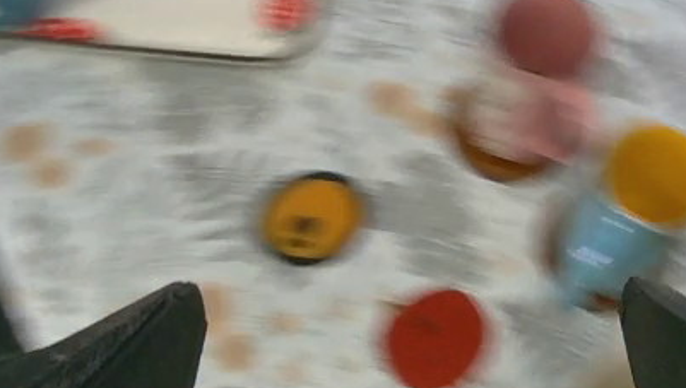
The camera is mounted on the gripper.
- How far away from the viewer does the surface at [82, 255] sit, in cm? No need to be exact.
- approximately 57 centimeters
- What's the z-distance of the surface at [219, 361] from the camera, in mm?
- approximately 532 millimeters
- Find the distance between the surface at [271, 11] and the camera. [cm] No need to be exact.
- approximately 69 centimeters
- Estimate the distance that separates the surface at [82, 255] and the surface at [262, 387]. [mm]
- approximately 172 millimeters
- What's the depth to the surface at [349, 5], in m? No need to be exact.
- approximately 0.69 meters
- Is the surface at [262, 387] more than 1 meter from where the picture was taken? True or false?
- false
